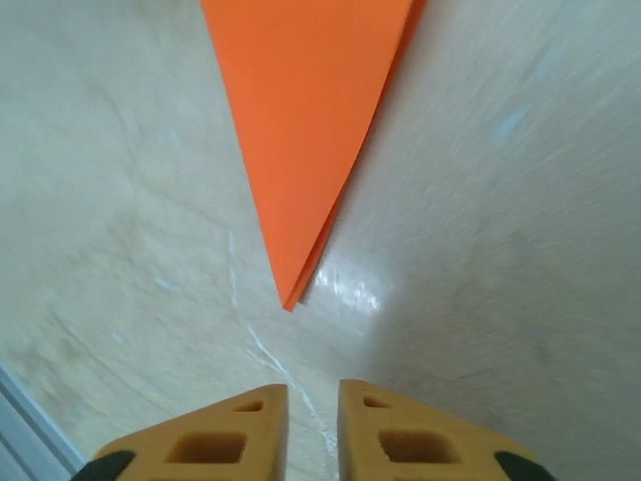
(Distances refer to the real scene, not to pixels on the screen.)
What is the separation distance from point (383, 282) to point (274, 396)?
0.04 meters

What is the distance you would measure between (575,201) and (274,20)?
0.08 metres

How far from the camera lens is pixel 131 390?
16.1cm

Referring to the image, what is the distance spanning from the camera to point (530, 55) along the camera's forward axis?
84 mm

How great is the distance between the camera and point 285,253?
0.12 meters

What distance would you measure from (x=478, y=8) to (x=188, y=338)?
12.0 centimetres

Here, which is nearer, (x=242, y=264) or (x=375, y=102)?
(x=375, y=102)

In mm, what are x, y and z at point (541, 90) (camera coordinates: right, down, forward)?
(42, -28, 84)

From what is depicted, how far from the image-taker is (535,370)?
9.1cm

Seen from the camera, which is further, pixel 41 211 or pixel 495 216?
pixel 41 211

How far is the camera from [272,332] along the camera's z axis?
12.4cm

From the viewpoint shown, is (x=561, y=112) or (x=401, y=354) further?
(x=401, y=354)

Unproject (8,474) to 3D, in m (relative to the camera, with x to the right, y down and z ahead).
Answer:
(-0.163, 0.122, 0.224)

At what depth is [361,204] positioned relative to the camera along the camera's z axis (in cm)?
10.5

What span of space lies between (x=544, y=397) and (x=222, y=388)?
91 millimetres

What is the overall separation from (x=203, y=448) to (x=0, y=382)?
0.21 metres

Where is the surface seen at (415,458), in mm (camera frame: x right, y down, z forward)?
(16, 36, 73)

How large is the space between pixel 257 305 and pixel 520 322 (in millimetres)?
68

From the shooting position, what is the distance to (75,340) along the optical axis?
0.18m

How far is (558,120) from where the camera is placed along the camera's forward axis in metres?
0.08

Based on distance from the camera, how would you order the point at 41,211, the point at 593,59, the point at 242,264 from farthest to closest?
the point at 41,211, the point at 242,264, the point at 593,59

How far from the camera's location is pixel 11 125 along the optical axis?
7.09 inches

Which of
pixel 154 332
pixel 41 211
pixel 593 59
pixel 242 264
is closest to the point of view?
pixel 593 59
